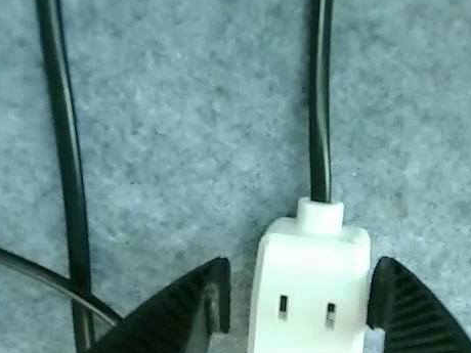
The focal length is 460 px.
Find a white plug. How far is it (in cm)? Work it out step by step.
Location: (308, 304)
Opposite edges: (252, 300), (366, 314)
Span in the image = sqrt((366 - 252)**2 + (314 - 300)**2) = 115 px
Physical span ~ 2.9 cm
Depth = focal length * physical span / span in the image = 460 * 2.9 / 115 = 11.6 cm
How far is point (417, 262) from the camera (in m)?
0.138
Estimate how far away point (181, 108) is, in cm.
11.7
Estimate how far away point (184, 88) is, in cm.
11.5
